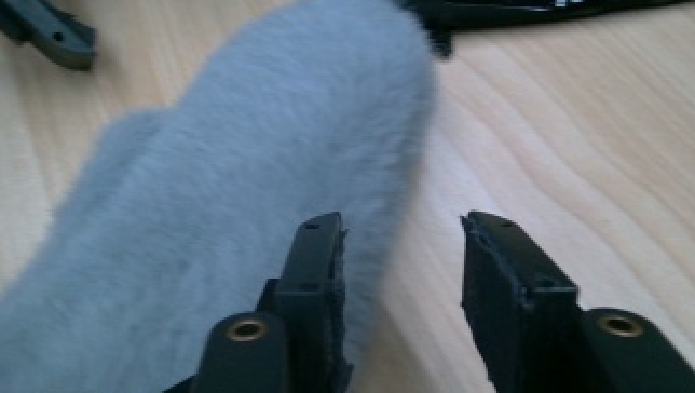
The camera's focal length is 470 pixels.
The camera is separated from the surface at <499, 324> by 3 in.
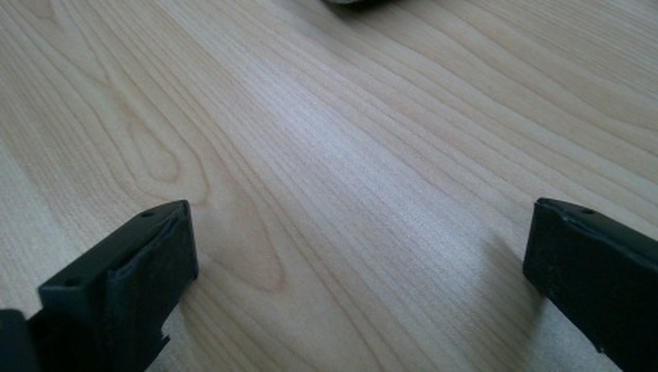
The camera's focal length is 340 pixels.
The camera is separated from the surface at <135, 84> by 5 in.
